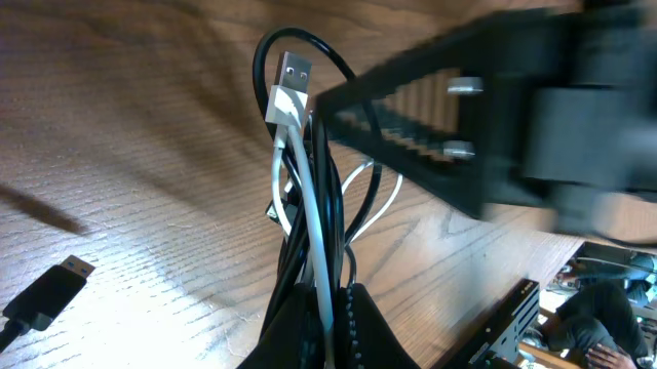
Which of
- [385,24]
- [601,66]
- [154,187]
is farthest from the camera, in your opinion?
[385,24]

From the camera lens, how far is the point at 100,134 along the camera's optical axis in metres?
0.171

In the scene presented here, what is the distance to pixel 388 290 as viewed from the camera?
330mm

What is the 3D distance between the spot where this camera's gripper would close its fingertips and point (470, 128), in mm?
71

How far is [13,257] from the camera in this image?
0.155m

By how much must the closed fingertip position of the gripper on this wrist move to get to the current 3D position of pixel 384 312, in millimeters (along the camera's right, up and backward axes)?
(54, -92, -235)

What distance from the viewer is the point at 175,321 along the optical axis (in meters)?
0.205

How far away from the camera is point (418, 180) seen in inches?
4.73

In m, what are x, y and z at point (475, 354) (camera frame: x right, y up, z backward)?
(0.184, -0.214, -0.419)

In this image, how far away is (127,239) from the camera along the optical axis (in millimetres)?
184

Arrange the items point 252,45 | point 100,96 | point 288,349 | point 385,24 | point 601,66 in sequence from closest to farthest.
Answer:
1. point 288,349
2. point 601,66
3. point 100,96
4. point 252,45
5. point 385,24

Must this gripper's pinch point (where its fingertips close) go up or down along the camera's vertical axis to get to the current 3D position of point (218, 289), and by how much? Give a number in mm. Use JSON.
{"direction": "down", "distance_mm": 36}

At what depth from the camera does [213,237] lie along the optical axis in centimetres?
21.4

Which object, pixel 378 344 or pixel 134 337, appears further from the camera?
pixel 134 337

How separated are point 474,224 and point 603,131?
14.00 inches

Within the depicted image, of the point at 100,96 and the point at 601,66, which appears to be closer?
the point at 601,66

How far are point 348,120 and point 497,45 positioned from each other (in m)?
0.058

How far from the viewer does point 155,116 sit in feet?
0.609

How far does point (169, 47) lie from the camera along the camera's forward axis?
0.186 metres

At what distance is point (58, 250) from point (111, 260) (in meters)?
0.024

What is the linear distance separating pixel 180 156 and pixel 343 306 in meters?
0.156

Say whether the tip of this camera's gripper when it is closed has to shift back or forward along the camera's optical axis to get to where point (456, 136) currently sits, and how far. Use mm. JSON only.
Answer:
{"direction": "forward", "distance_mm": 19}

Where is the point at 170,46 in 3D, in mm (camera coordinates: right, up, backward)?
(-90, 78, -187)

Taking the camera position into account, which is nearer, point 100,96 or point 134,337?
point 100,96

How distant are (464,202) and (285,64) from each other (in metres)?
0.080

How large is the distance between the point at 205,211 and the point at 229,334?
89mm

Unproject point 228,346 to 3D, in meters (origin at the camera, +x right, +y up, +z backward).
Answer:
(-0.071, -0.112, -0.229)
